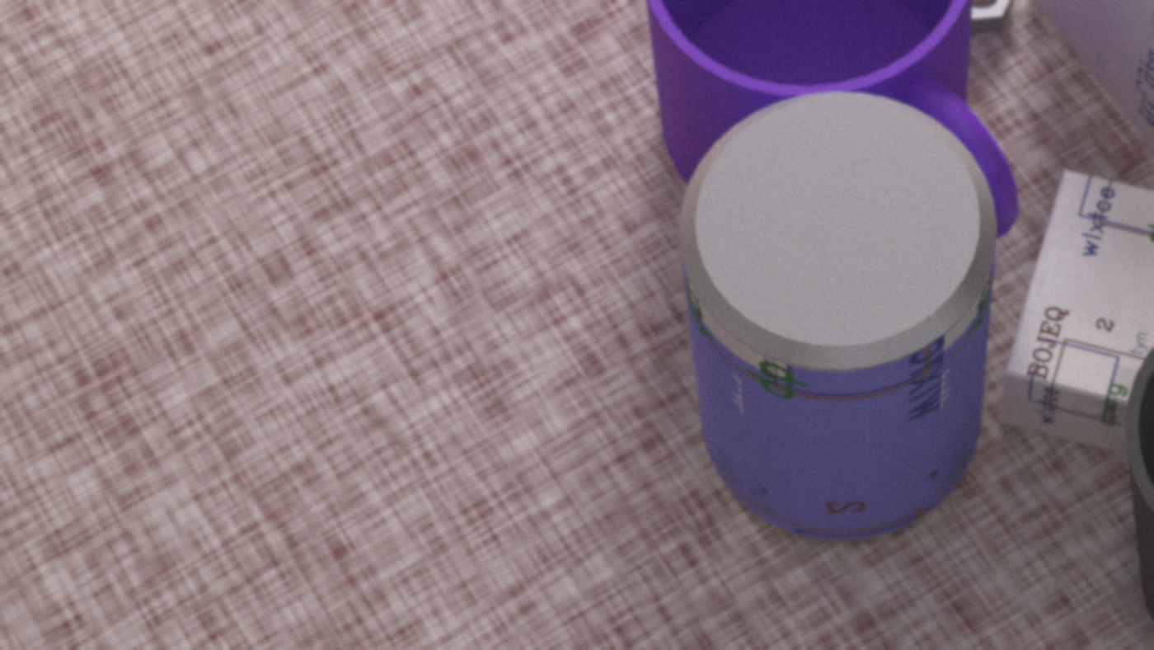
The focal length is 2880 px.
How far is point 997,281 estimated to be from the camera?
0.781 m

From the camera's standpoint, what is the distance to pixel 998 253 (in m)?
0.785

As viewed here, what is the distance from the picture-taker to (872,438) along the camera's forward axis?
2.267ft

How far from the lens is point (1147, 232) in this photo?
749 millimetres

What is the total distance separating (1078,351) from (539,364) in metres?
0.146

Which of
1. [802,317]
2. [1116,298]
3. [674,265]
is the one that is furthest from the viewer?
[674,265]

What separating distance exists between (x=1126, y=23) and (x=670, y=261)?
0.139 metres

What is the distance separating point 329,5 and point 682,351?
15.5cm

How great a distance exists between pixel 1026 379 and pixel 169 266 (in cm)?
24.2

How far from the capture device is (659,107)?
0.799 metres

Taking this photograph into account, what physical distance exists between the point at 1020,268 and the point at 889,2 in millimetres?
91

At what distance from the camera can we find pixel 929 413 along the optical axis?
69.2cm

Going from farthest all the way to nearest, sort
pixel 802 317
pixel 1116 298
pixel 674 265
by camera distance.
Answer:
pixel 674 265 > pixel 1116 298 > pixel 802 317

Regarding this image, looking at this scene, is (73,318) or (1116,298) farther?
(73,318)

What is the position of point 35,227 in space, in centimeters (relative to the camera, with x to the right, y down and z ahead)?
(-15.4, -2.8, 81.6)

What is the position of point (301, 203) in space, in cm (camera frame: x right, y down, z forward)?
(-7.8, -3.4, 81.2)

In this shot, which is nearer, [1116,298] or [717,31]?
[1116,298]

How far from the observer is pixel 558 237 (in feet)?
2.623

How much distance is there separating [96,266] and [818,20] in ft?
0.709

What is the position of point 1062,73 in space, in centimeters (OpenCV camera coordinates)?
(13.7, -7.1, 80.9)

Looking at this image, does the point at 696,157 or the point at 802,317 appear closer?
the point at 802,317

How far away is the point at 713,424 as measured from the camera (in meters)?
0.728

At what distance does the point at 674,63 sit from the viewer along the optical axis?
0.746 m
